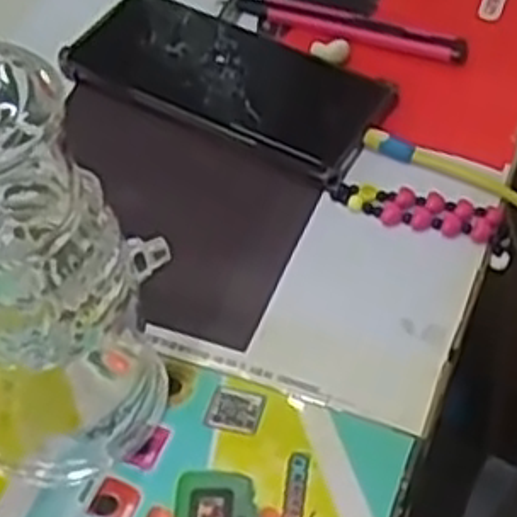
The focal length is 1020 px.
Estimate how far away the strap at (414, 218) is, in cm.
49.5
